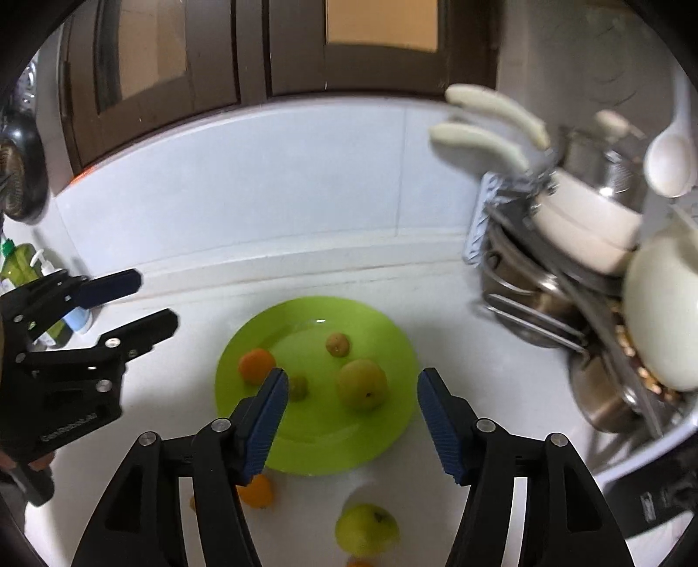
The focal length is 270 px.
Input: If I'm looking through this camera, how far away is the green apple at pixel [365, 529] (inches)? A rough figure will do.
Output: 6 in
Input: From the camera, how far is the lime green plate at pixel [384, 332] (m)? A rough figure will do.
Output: 0.31 m
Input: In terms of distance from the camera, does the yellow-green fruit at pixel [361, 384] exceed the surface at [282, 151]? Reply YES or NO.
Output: NO
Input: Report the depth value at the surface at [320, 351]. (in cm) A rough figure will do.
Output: 30 cm
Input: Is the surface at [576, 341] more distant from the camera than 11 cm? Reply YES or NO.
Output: YES
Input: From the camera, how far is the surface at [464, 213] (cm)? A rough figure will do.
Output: 39 cm
